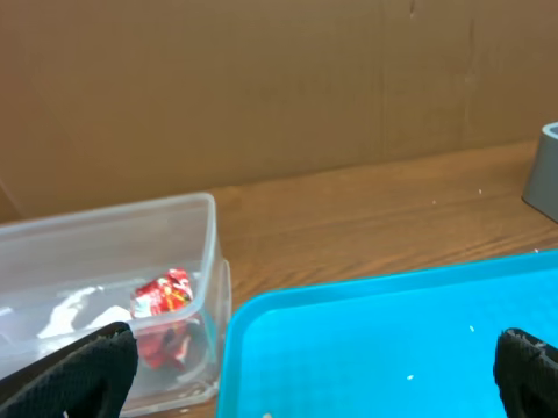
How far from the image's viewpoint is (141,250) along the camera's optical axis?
0.465 metres

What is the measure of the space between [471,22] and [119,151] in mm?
595

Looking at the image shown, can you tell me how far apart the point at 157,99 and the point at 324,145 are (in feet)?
0.906

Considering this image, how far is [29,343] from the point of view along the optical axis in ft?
0.957

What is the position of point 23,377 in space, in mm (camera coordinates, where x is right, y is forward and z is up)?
(-44, 69, -29)

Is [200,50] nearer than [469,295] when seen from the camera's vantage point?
No

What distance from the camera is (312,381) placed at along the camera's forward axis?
0.328 m

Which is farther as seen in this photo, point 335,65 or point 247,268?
point 335,65

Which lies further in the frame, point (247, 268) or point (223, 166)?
point (223, 166)

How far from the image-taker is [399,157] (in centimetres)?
66.6

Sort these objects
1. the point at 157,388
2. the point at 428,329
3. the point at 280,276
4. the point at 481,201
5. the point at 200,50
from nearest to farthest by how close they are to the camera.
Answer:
1. the point at 157,388
2. the point at 428,329
3. the point at 280,276
4. the point at 481,201
5. the point at 200,50

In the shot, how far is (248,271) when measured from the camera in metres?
0.475

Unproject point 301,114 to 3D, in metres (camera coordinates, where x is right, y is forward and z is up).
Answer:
(0.039, 0.619, 0.155)

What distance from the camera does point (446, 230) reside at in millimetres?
477

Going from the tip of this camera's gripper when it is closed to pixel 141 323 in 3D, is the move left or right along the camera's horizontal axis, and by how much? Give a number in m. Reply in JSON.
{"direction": "left", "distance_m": 0.108}

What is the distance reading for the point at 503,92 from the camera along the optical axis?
2.001 ft

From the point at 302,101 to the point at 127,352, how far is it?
0.558 metres

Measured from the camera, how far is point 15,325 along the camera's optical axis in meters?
0.454

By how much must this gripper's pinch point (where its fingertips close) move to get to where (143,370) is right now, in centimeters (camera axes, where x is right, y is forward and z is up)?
(-11.7, 22.2, -9.8)

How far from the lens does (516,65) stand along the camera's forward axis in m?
0.586

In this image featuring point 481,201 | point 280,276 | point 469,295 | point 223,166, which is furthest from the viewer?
point 223,166

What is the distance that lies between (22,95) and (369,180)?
54.1 centimetres

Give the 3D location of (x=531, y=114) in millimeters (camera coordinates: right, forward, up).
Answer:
(455, 632, 171)

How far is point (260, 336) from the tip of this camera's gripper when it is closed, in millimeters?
301

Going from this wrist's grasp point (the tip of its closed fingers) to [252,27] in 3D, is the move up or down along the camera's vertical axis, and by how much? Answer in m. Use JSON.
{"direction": "up", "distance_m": 0.296}

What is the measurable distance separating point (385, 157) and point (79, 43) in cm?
50.2

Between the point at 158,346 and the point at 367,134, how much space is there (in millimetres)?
481
